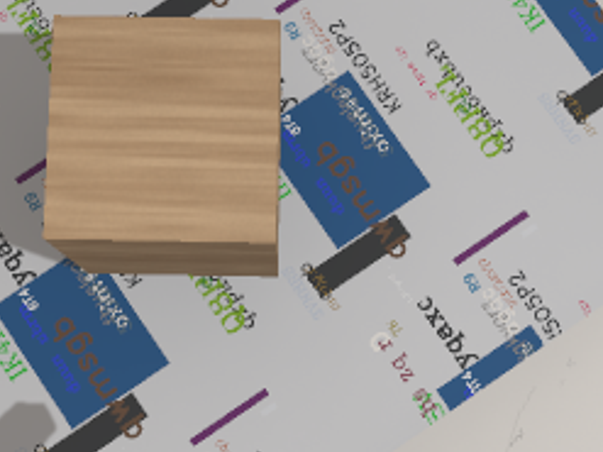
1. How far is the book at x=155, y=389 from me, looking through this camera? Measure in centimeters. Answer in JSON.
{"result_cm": 19.7}
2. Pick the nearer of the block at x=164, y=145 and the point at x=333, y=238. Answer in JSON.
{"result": "block at x=164, y=145"}
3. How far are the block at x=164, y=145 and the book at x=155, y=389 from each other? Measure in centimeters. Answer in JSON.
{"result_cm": 5.5}
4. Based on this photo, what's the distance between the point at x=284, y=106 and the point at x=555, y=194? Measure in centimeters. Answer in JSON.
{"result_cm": 5.8}
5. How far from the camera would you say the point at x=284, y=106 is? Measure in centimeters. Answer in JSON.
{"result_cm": 20.9}
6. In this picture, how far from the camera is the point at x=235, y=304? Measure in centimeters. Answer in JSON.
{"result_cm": 20.1}
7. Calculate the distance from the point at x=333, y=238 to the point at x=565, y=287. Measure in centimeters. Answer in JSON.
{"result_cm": 4.8}
